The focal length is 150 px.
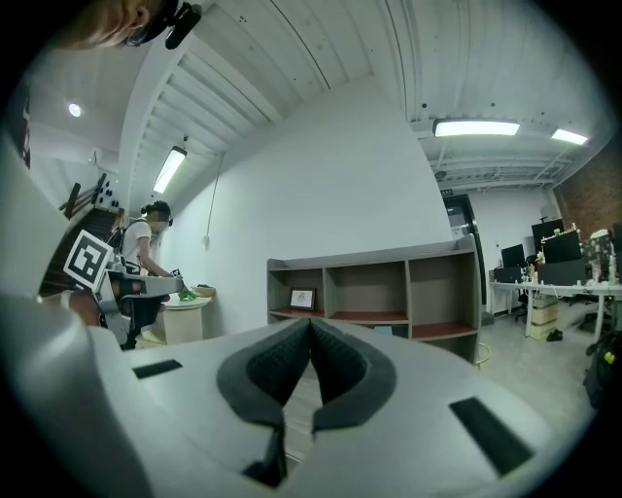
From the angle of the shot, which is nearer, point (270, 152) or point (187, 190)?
point (270, 152)

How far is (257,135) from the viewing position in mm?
1268

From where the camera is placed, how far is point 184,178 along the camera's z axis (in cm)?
184.1

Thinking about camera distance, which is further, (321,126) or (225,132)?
(225,132)

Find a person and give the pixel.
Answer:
(146, 243)

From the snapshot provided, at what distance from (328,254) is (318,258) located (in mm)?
57

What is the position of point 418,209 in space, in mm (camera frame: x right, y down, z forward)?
(479, -169, 556)

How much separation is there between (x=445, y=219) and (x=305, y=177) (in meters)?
0.786

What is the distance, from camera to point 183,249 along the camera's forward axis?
5.609ft

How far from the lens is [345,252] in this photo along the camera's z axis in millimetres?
687

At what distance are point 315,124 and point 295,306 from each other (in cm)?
126.2

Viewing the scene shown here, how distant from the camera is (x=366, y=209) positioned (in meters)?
0.667

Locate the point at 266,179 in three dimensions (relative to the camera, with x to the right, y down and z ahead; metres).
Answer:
(-0.338, -0.525, 1.045)

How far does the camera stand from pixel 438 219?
509mm

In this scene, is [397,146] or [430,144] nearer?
[397,146]

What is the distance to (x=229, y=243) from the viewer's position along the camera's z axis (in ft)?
3.746

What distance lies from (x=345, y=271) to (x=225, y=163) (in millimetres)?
1793

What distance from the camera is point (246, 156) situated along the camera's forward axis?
1268 millimetres
